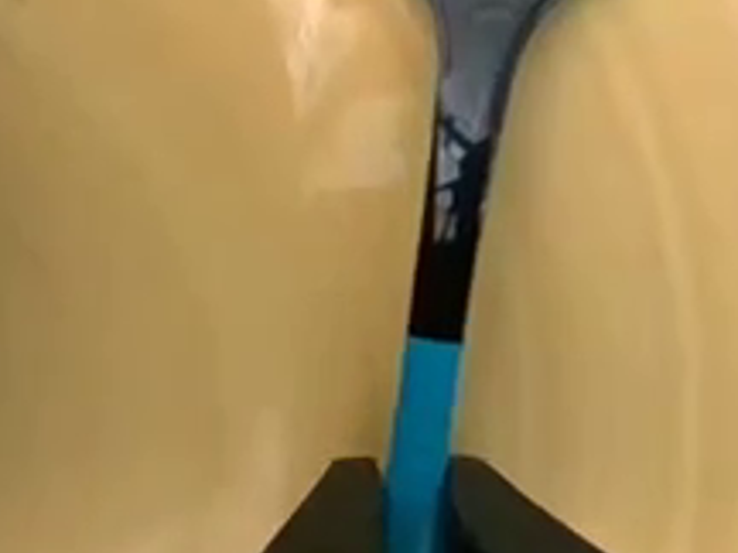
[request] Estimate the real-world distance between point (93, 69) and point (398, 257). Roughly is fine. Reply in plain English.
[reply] That's roughly 3 cm.
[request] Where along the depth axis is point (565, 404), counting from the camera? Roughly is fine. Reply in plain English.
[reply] The depth is 11 cm.
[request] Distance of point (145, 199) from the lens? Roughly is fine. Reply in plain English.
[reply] Around 11 cm.
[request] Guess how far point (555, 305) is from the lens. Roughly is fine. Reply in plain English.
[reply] 11 cm or so.
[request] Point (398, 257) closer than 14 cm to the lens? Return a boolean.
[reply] True
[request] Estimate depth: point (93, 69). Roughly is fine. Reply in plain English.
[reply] About 11 cm from the camera.
